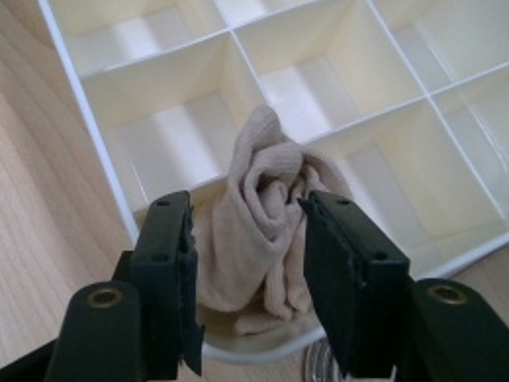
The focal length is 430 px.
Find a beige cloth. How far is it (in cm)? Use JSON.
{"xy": [249, 224], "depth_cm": 12.9}
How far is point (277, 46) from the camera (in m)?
0.203
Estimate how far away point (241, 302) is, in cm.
14.6
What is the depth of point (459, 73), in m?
0.226
